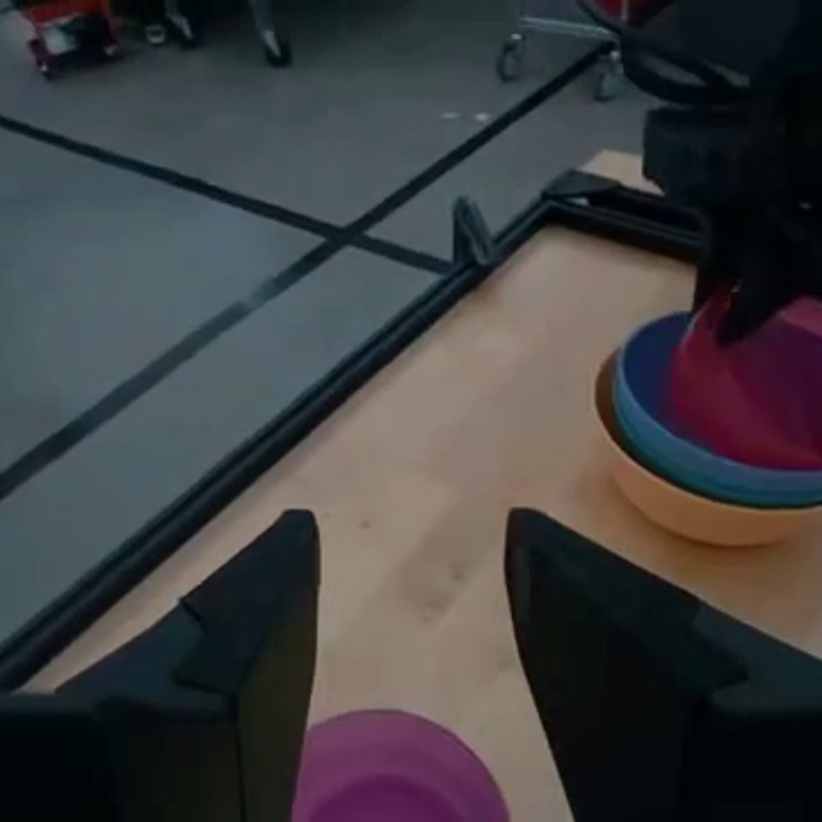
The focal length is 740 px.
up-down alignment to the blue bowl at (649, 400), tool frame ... 90 millimeters down.
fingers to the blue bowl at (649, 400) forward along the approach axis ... 336 millimeters.
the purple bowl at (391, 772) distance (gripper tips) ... 301 millimeters.
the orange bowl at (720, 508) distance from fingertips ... 364 millimeters.
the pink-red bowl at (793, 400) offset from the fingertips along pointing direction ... 327 millimeters.
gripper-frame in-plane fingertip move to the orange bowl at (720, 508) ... 195 millimeters to the right, then 133 millimeters down.
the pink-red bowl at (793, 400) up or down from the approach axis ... Down.
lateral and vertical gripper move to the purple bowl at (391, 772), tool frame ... 8 millimeters to the right, then 235 millimeters down.
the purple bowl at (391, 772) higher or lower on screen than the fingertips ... Lower.
